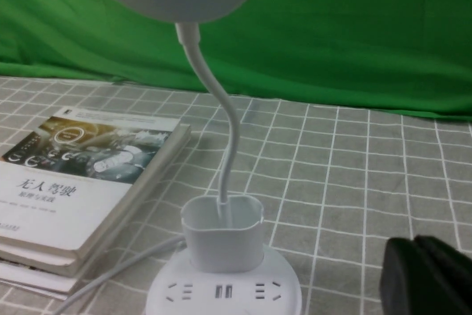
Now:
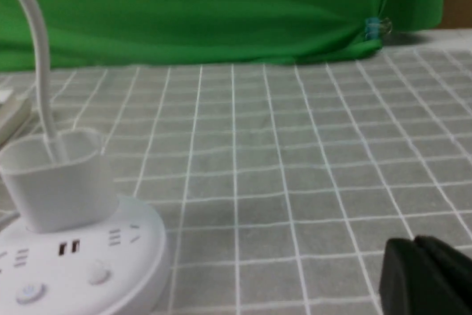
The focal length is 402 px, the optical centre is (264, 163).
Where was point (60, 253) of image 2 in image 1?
[216, 296]
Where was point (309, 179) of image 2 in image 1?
hidden
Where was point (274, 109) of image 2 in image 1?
[409, 171]
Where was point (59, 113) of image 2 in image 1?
[210, 140]
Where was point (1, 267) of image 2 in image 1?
[172, 297]
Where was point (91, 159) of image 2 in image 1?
[254, 224]
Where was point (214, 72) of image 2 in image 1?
[350, 117]
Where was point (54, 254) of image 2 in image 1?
[212, 295]
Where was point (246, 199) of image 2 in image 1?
[373, 269]
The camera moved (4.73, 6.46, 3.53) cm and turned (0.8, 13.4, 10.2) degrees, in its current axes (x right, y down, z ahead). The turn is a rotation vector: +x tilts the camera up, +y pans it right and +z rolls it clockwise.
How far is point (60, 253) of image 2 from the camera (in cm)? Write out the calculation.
In image 1: (216, 296)
Lens distortion: small
Corrected for the turn = (216, 296) rotated by (-0.8, -13.4, -10.2) degrees = (143, 325)
Disparity in x = 143 - 60 = 83 px
Pixels from centre = 143 - 264 = -121 px
Depth = (focal length * move right - pixels from centre * move ahead) / disparity = (402 * 4.73 - (-121) * 3.53) / 83 = (1901.46 - (-427.13)) / 83 = 2328.59 / 83 = 28.1 cm
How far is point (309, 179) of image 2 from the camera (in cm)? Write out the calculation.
In image 1: hidden, so can't triangulate
Depth ≈ 39.6 cm
